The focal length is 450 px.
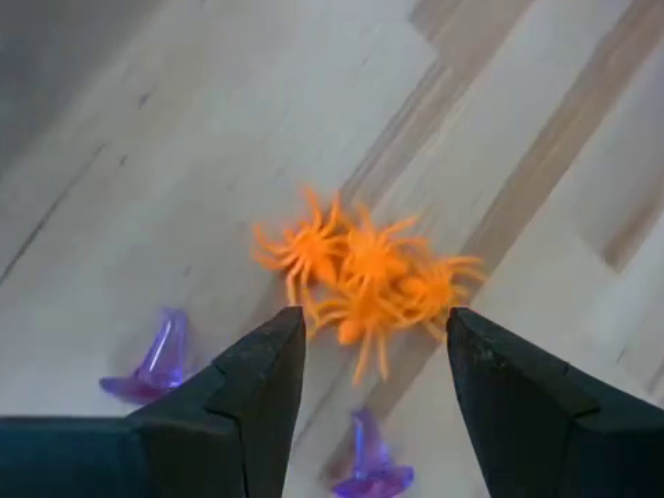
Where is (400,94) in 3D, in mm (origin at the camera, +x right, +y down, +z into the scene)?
(19, -42, 122)

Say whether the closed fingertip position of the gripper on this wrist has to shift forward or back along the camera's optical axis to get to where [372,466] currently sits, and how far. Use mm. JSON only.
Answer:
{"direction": "forward", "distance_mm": 23}

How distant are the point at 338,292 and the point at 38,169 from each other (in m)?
0.07

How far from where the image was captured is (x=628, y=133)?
14.8 centimetres

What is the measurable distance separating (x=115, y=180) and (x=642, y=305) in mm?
176

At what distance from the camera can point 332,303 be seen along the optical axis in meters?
0.12

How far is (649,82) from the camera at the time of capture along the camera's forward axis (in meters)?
0.15

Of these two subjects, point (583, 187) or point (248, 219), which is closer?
point (248, 219)

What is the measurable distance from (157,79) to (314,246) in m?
0.05

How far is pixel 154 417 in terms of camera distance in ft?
0.19

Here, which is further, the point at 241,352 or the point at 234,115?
the point at 234,115

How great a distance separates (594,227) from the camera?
0.487 feet

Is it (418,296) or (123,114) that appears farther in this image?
(418,296)

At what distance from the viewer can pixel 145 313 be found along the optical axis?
0.358 feet

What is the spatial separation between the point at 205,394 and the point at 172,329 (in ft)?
0.17

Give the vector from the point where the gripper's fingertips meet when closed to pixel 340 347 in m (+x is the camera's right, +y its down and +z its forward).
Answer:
(-0.010, 0.008, 0.016)

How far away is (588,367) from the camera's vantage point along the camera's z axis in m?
0.15

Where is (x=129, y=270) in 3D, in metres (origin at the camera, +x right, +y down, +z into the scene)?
(-0.048, 0.005, 0.107)

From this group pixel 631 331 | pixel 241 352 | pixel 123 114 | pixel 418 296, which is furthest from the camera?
pixel 631 331

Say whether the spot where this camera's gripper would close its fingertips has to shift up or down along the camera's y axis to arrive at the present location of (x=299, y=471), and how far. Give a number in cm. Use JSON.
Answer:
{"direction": "down", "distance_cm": 4.3}

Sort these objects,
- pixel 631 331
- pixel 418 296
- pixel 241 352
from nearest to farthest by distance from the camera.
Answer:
1. pixel 241 352
2. pixel 418 296
3. pixel 631 331

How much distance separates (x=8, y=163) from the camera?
9.7 cm

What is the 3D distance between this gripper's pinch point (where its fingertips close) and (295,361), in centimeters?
2.8

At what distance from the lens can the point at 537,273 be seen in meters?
0.14

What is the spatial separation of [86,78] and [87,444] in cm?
9.1

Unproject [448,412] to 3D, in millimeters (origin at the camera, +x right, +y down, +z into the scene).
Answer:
(37, 52, 139)

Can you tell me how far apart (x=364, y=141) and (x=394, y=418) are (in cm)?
8.2
